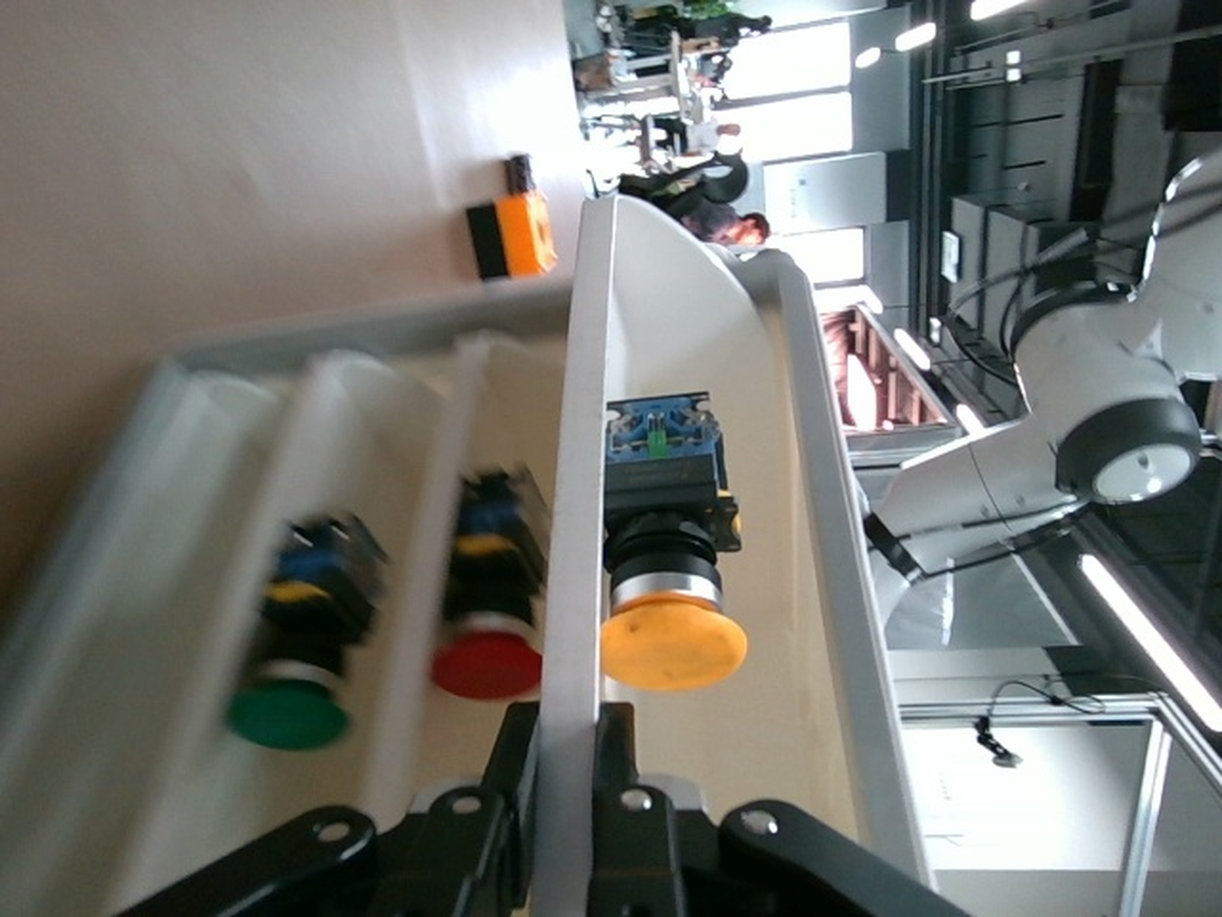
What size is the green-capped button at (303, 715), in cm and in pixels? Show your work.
Physical span: about 3.6 cm
Edge pixels: (228, 715), (346, 715)
Span in the image = 346 - 228 = 118 px
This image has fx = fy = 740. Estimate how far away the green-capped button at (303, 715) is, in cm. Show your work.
Distance from the camera = focal length * physical span / span in the image = 740 * 3.6 / 118 = 22.6 cm
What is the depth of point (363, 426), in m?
0.320
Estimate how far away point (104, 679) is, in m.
0.264
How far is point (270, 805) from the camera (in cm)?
23.9
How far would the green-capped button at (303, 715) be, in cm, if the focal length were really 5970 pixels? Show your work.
Distance from the camera = focal length * physical span / span in the image = 5970 * 3.6 / 118 = 182.1 cm
